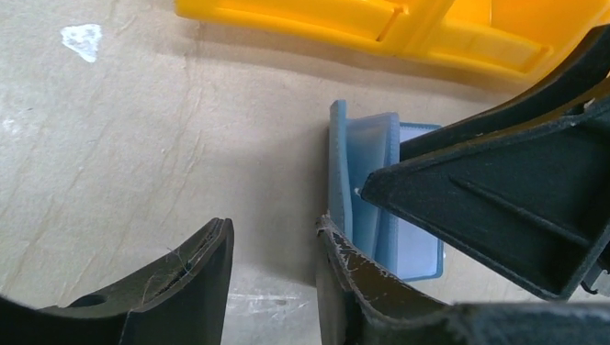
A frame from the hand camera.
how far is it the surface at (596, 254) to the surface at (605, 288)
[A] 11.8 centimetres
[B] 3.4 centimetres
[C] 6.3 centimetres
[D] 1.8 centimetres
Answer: D
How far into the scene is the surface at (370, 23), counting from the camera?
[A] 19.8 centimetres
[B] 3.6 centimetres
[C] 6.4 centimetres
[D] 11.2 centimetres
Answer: A
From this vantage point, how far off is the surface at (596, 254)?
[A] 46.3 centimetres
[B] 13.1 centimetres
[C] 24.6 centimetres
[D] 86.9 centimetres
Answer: B
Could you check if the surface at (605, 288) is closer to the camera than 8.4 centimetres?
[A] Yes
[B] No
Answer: B
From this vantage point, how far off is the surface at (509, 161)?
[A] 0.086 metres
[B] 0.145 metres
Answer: B
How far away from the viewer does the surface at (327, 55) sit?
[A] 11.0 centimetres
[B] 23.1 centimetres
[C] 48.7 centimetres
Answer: B
